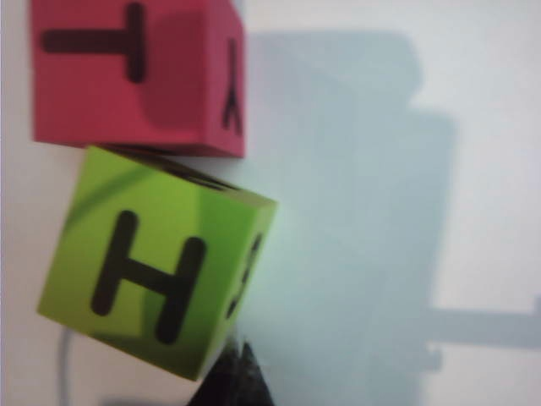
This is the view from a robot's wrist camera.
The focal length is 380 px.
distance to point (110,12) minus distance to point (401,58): -1.5 inches
